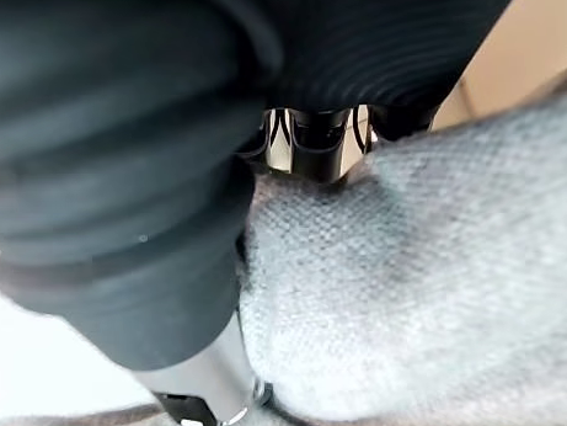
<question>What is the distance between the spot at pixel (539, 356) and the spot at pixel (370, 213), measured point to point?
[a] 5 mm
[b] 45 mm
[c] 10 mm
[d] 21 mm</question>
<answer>b</answer>
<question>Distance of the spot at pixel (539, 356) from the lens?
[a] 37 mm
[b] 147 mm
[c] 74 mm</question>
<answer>c</answer>
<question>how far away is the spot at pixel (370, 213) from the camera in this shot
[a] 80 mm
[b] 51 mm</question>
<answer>a</answer>
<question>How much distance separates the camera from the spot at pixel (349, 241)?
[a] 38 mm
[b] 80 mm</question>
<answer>b</answer>
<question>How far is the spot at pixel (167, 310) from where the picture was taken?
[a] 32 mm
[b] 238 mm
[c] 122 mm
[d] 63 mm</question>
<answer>d</answer>
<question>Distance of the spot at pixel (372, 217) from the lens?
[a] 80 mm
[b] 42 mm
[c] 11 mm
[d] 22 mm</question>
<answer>a</answer>
